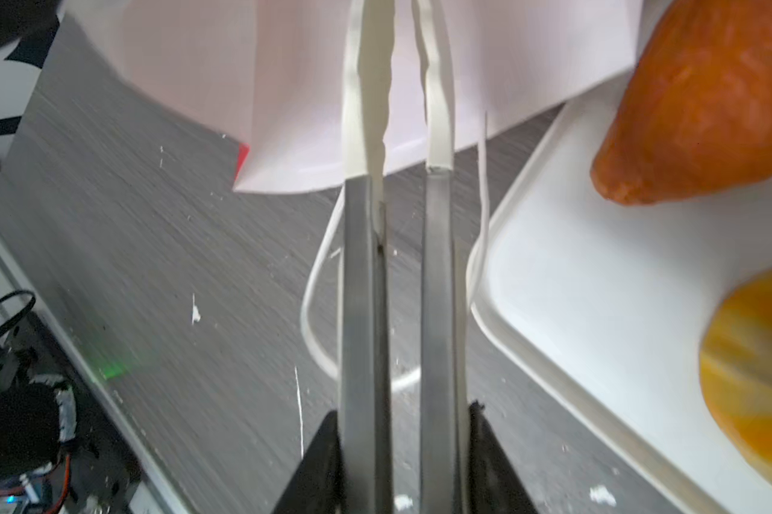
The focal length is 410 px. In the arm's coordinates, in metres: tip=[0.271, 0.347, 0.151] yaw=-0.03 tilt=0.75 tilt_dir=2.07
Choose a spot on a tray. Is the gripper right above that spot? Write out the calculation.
Tray: at (574, 284)
Where the gripper would land: (401, 431)
Gap right in the picture ≈ 0.033 m
Gap up in the picture ≈ 0.028 m
Picture right, in the arm's axes = (cos(yaw), sin(yaw)) = (cos(-0.03), sin(-0.03)) = (1.000, -0.030)
Picture up, in the arm's axes = (-sin(yaw), cos(yaw)) = (0.030, 1.000)
Move = gap right × picture right + gap up × picture up = 0.033 × (1.000, -0.030) + 0.028 × (0.030, 1.000) = (0.034, 0.027) m
Goal = tip + move = (0.271, 0.347) + (0.034, 0.027) = (0.305, 0.374) m
Distance to move = √(0.034² + 0.027²) = 0.043 m
Lined up (within 0.02 m)? 0.043 ≥ 0.02, so no
